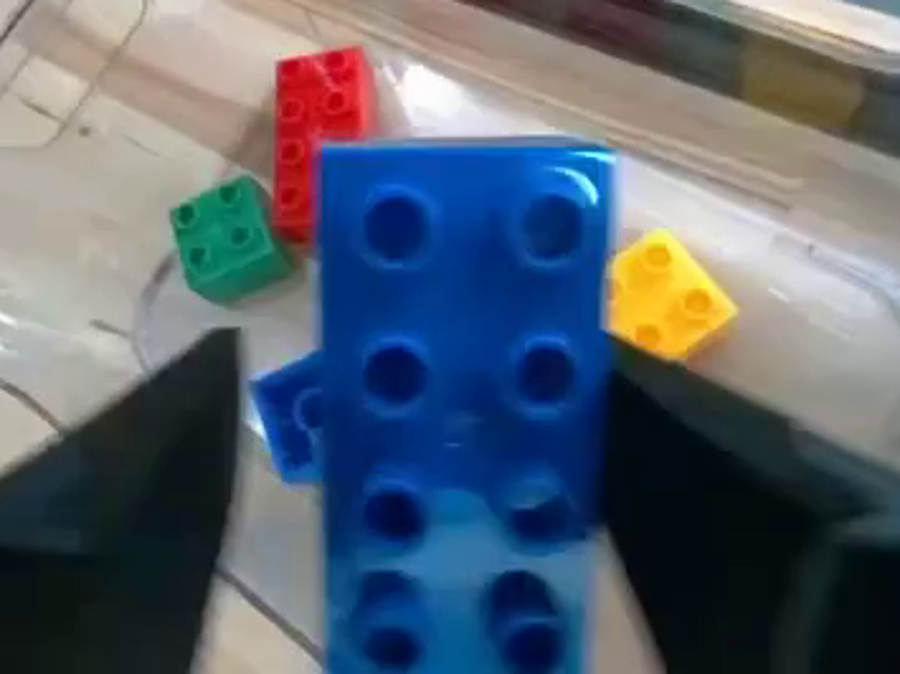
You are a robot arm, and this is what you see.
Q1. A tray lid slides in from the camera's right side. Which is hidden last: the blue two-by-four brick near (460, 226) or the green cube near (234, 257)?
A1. the green cube

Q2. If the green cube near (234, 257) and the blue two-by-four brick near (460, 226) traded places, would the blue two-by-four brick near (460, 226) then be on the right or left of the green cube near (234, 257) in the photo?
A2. left

